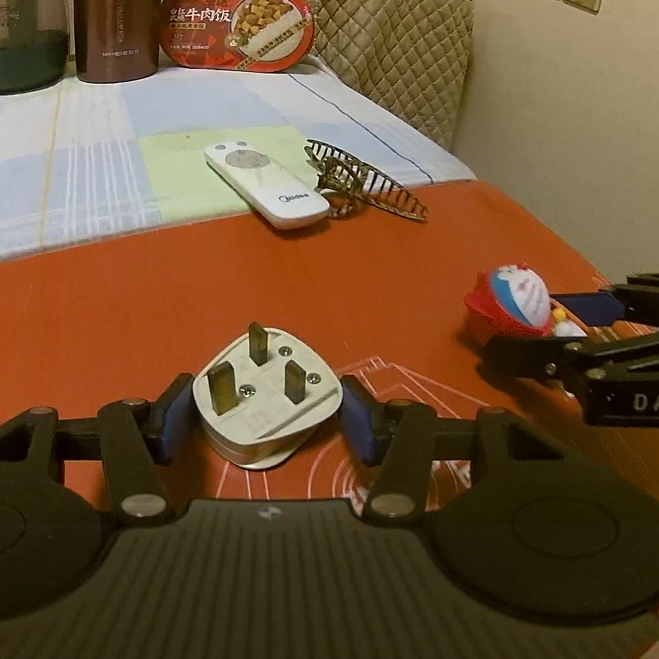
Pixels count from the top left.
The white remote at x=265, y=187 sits 266 mm from the camera.
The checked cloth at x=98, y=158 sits 312 mm from the camera.
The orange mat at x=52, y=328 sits 186 mm from the camera.
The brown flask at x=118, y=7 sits 405 mm from the camera.
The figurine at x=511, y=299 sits 173 mm from the camera.
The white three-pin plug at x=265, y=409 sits 139 mm from the camera.
